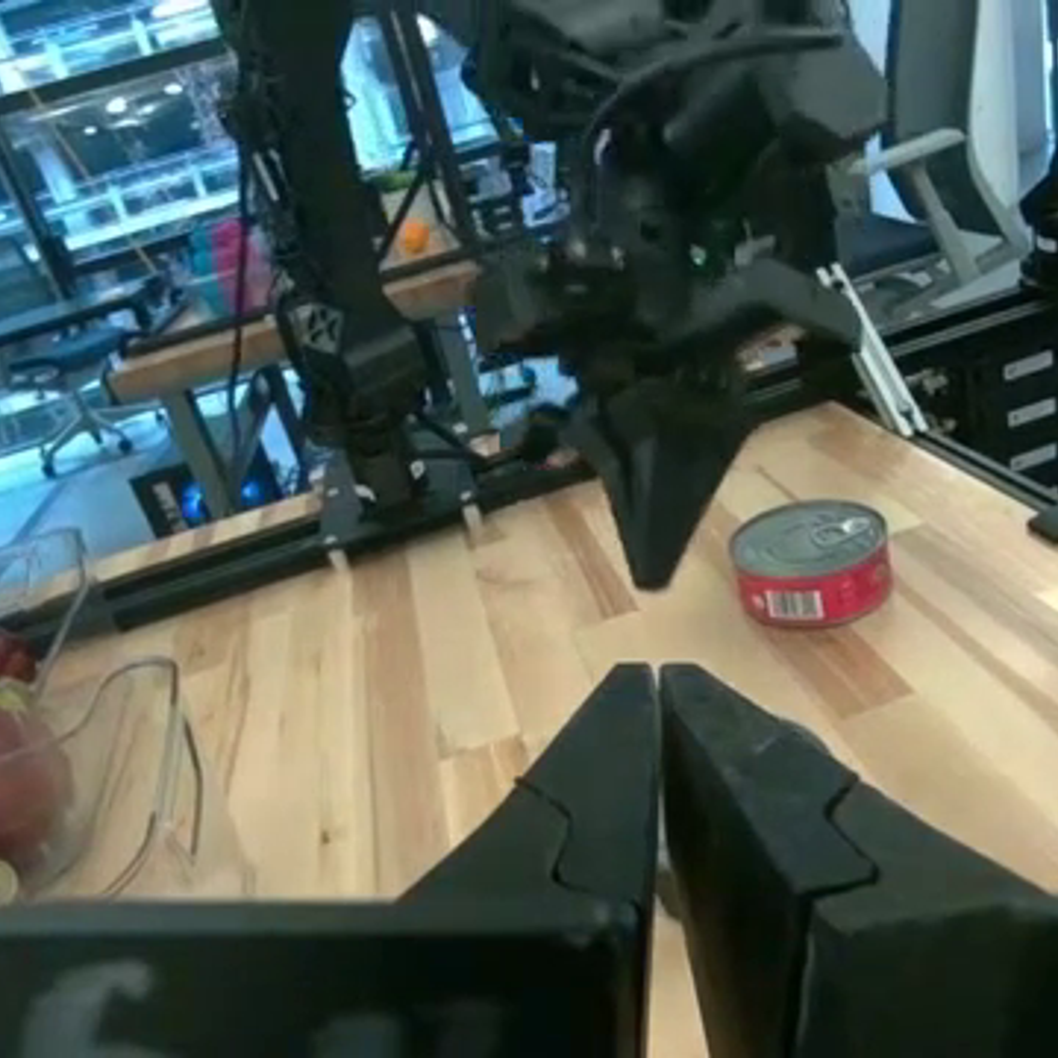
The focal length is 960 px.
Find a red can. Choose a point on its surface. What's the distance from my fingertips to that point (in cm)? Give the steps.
Where the fingertips would meet: at (664, 704), depth ≈ 11.0 cm
Red can: at (809, 548), depth ≈ 50.6 cm
Ahead = object depth - fingertip depth = 50.6 - 11.0 = 39.6 cm
Right of the fingertips ≈ 11.4 cm
Down from the fingertips ≈ -1.4 cm
Distance = √(ahead² + right² + down²) = √(39.6² + 11.4² + (-1.4)²) = 41.2 cm
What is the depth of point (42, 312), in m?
3.931
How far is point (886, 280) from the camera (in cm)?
233.1
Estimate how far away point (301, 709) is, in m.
0.557
